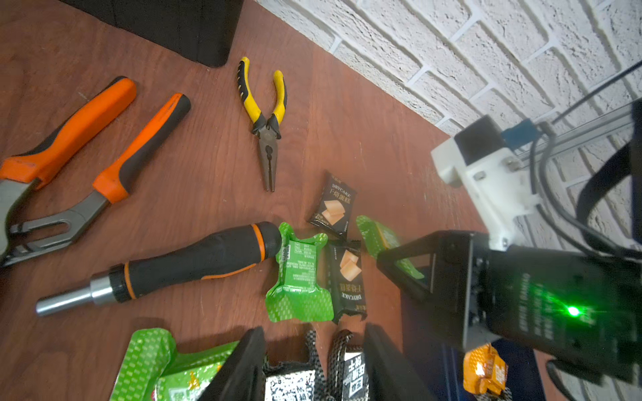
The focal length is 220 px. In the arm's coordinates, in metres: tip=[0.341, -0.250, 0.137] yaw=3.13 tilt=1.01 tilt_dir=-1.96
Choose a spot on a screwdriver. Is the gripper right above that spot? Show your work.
Screwdriver: at (230, 251)
Spot straight below the gripper: (242, 325)
Gap right in the image ≈ -0.025 m
Gap up in the image ≈ 0.050 m
Image right, in the arm's axes = (cos(yaw), sin(yaw)) = (cos(3.13), sin(3.13)) = (-1.000, 0.012)
Image up, in the arm's axes = (-sin(yaw), cos(yaw)) = (-0.012, -1.000)
Move = gap right × image right + gap up × image up = -0.025 × (-1.000, 0.012) + 0.050 × (-0.012, -1.000) = (0.024, -0.050) m
Target = tip + move = (0.341, -0.250) + (0.024, -0.050) = (0.365, -0.300) m
Distance to move = √(0.024² + (-0.050)²) = 0.055 m
Lined up (within 0.02 m)? 0.055 ≥ 0.02, so no
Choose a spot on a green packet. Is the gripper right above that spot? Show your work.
Green packet: at (297, 298)
Spot straight below the gripper: (242, 325)
Gap right in the image ≈ 0.042 m
Gap up in the image ≈ 0.020 m
Image right, in the arm's axes = (cos(yaw), sin(yaw)) = (cos(3.13), sin(3.13)) = (-1.000, 0.012)
Image up, in the arm's axes = (-sin(yaw), cos(yaw)) = (-0.012, -1.000)
Move = gap right × image right + gap up × image up = 0.042 × (-1.000, 0.012) + 0.020 × (-0.012, -1.000) = (-0.042, -0.019) m
Target = tip + move = (0.341, -0.250) + (-0.042, -0.019) = (0.299, -0.269) m
Distance to move = √((-0.042)² + (-0.019)²) = 0.046 m
Lined up (within 0.02 m)? 0.046 ≥ 0.02, so no
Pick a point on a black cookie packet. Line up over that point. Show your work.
Black cookie packet: at (344, 252)
Spot straight below the gripper: (242, 325)
Gap right in the image ≈ 0.100 m
Gap up in the image ≈ 0.067 m
Image right, in the arm's axes = (cos(yaw), sin(yaw)) = (cos(3.13), sin(3.13)) = (-1.000, 0.012)
Image up, in the arm's axes = (-sin(yaw), cos(yaw)) = (-0.012, -1.000)
Move = gap right × image right + gap up × image up = 0.100 × (-1.000, 0.012) + 0.067 × (-0.012, -1.000) = (-0.101, -0.066) m
Target = tip + move = (0.341, -0.250) + (-0.101, -0.066) = (0.240, -0.316) m
Distance to move = √((-0.101)² + (-0.066)²) = 0.121 m
Lined up to begin with (within 0.02 m)? 0.121 ≥ 0.02, so no
